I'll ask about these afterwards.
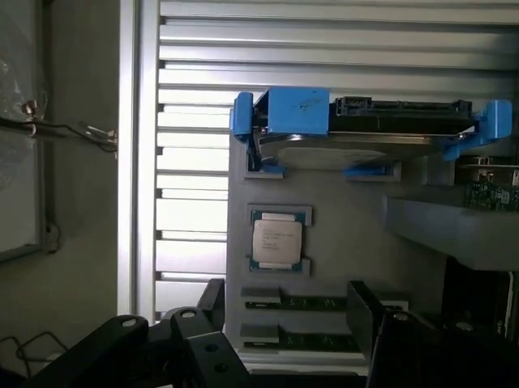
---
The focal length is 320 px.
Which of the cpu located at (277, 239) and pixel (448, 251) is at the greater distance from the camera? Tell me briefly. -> Looks like the cpu located at (277, 239).
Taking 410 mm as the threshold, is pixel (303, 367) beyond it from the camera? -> no
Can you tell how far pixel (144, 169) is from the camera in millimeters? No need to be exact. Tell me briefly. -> Roughly 301 mm.
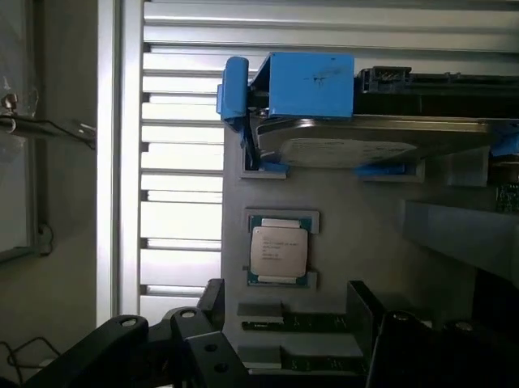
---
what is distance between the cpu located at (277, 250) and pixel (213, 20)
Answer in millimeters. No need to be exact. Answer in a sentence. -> I'd say 190 mm.
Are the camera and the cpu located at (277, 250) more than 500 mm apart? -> no
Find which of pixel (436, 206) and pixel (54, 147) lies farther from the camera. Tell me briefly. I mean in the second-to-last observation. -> Probably pixel (54, 147).
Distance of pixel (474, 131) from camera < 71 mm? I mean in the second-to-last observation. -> no
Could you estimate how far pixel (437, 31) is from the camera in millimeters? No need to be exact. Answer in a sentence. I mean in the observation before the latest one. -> The depth is 286 mm.
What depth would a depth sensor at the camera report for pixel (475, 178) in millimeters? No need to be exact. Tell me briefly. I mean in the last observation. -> Roughly 222 mm.
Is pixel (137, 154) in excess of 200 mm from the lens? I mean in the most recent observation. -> yes
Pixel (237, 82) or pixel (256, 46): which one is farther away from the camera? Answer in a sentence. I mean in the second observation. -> It would be pixel (256, 46).
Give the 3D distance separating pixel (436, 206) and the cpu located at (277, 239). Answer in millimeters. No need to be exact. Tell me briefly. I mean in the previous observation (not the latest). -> Around 130 mm, point to point.
